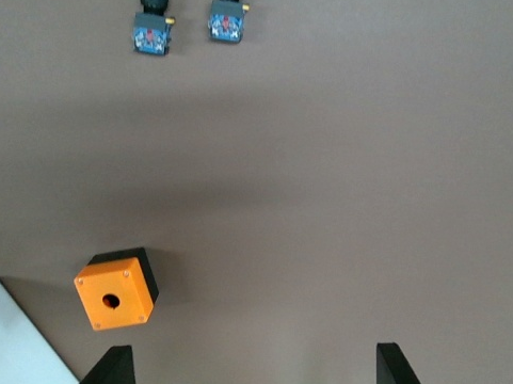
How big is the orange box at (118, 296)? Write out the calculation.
Actual span ≈ 9.6 cm
Edge pixels: (105, 254), (128, 324)
Span in pixels = √((128 - 105)² + (324 - 254)²) = 74 px
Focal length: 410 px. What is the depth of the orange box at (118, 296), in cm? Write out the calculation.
Distance from the camera = focal length × actual span / span in pixels = 410 × 9.6 / 74 = 53.2 cm
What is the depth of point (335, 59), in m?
0.477
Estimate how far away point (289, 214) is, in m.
0.544
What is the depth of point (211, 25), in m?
0.437
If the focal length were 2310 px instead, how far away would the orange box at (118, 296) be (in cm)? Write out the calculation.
Distance from the camera = focal length × actual span / span in pixels = 2310 × 9.6 / 74 = 299.7 cm
